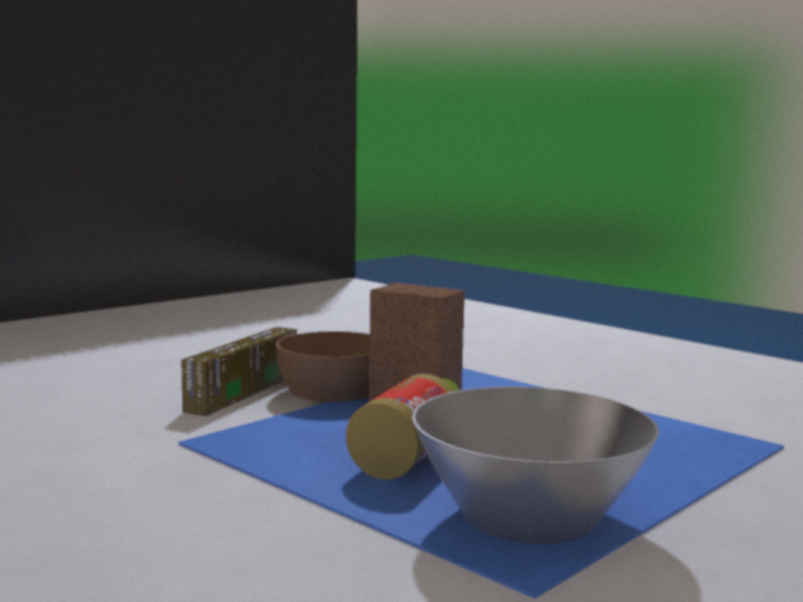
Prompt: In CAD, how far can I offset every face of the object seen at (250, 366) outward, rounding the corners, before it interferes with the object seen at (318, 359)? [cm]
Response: about 0.8 centimeters

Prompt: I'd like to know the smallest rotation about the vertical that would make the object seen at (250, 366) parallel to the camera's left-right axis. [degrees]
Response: about 66°

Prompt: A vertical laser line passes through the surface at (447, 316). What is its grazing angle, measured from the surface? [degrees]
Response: about 0°

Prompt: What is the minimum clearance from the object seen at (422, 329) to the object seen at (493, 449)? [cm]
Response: about 12.6 centimeters

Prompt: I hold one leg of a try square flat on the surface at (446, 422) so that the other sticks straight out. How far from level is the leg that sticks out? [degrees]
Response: about 26°

